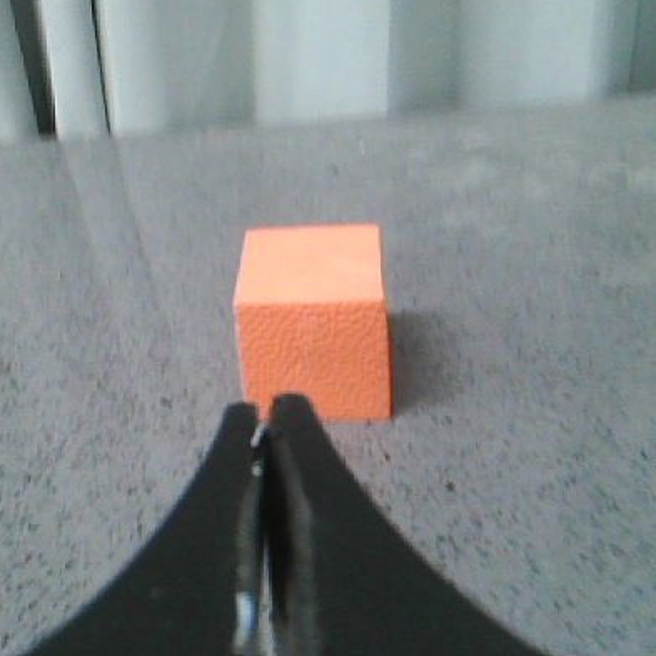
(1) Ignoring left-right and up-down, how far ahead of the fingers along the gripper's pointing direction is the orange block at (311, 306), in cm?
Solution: 18 cm.
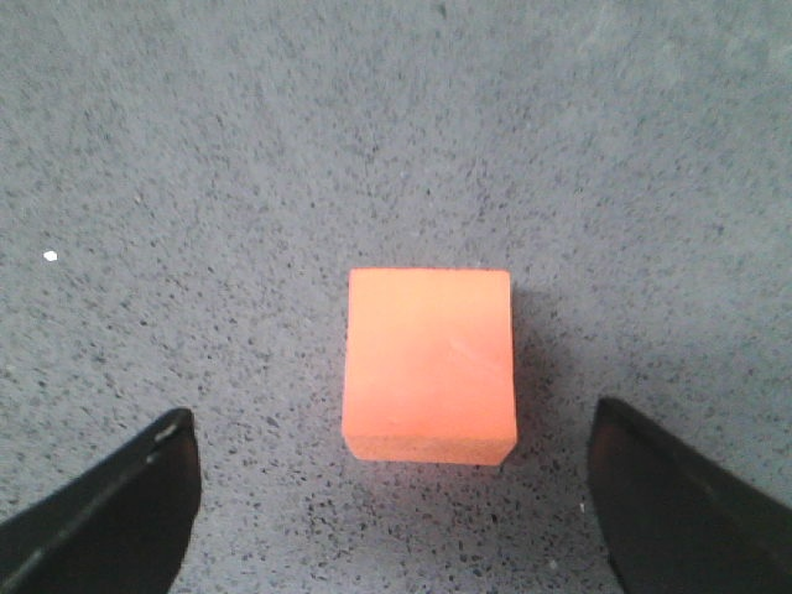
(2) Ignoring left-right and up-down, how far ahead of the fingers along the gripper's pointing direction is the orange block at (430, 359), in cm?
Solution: 9 cm.
